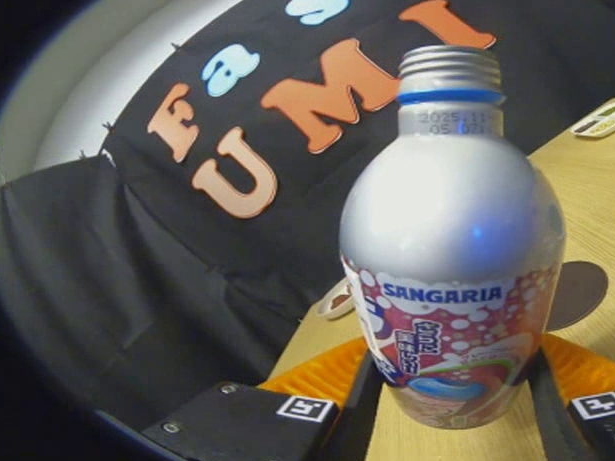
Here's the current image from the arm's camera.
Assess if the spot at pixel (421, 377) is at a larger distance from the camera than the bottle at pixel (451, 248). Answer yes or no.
yes
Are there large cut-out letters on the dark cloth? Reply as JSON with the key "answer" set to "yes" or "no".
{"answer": "yes"}
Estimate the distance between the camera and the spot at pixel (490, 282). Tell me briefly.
Approximately 0.065 metres.
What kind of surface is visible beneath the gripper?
It is a light wood-colored tabletop.
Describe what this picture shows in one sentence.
A gripper with orange fingers holds a silver Sangaria bottle over a wooden surface, with a black cloth bearing colorful cut-out letters behind it.
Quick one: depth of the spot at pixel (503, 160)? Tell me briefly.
Estimated at 0.069 metres.
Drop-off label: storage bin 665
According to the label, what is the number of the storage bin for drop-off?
Bin 665
